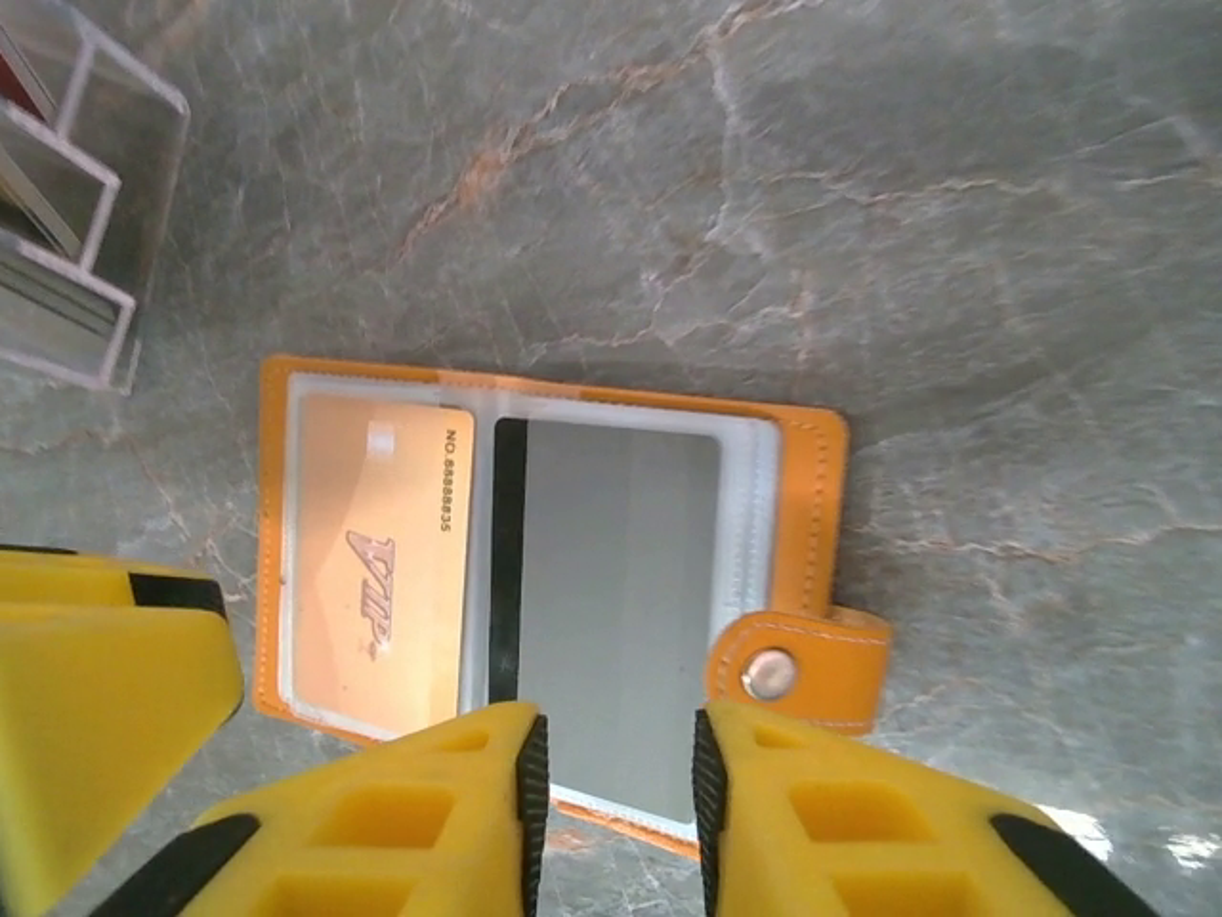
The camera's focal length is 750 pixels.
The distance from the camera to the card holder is 0.167 metres.
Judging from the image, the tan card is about 0.089 metres long.
